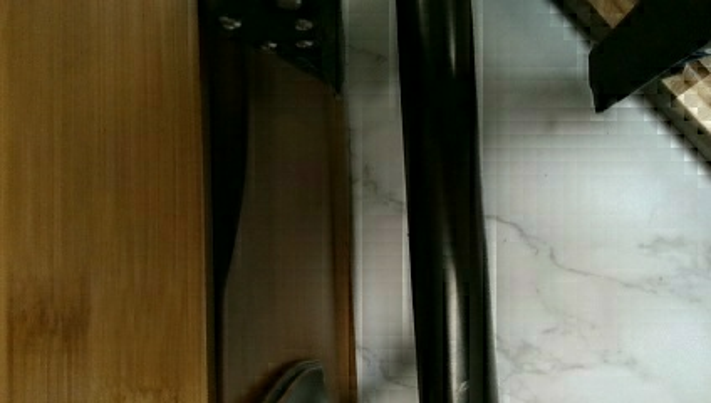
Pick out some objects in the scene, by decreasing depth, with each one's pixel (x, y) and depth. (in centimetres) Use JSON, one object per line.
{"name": "wooden board", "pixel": [289, 298], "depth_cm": 15.6}
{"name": "black metal tube", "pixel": [450, 281], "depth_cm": 13.9}
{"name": "wooden board", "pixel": [103, 267], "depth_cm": 11.1}

